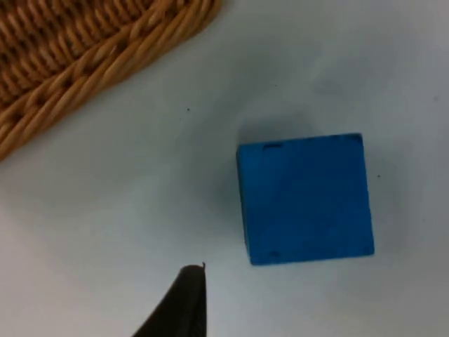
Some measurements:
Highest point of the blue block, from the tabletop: 4.9 centimetres
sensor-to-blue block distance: 17.1 centimetres
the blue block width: 5.0 centimetres
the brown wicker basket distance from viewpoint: 21.2 centimetres
